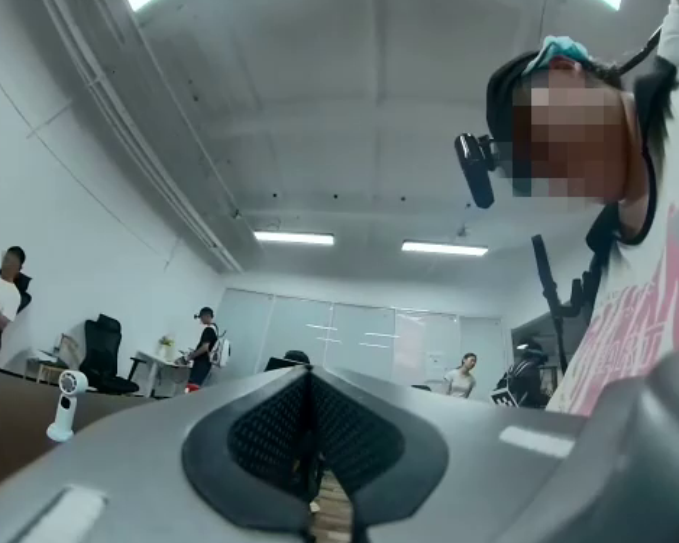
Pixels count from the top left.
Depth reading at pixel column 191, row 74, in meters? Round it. 1.7 m
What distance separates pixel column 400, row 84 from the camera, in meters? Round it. 1.9 m
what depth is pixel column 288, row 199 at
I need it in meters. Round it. 3.6 m
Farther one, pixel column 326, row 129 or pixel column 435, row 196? Pixel column 435, row 196
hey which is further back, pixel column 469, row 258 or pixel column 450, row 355 Pixel column 469, row 258
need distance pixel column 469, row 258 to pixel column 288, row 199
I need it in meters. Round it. 3.7 m
